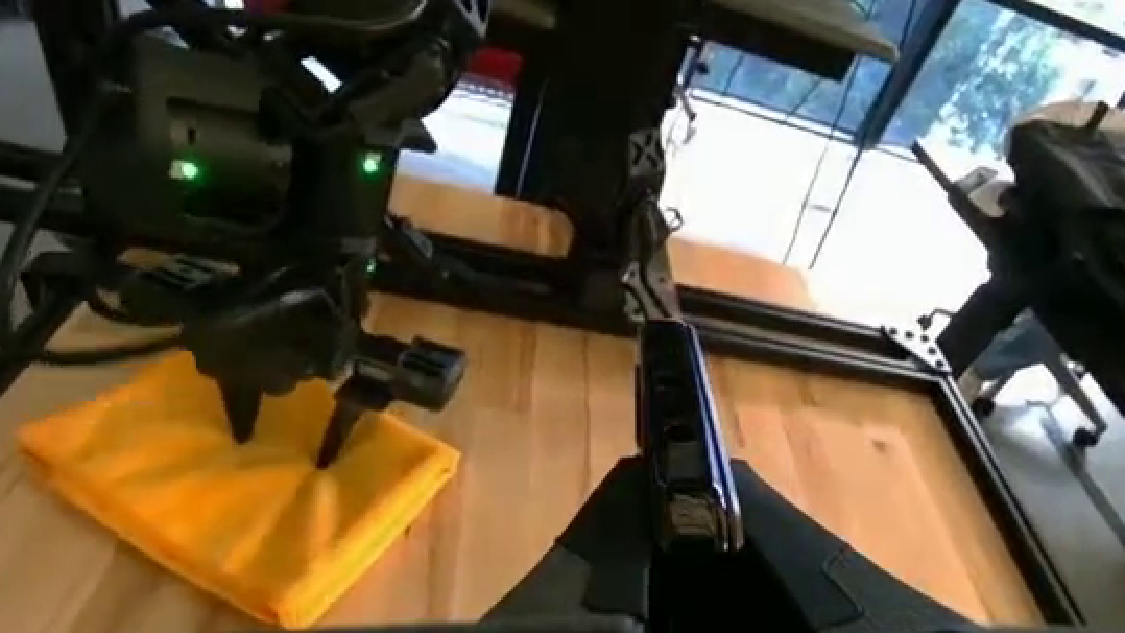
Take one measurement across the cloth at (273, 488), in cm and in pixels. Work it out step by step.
Real span ≈ 19.7 cm
Edges: (103, 396), (386, 550)
Span in pixels = √((386 - 103)² + (550 - 396)²) = 322 px
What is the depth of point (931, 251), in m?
2.979
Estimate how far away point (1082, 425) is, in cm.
226.1
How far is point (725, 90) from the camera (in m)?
3.339
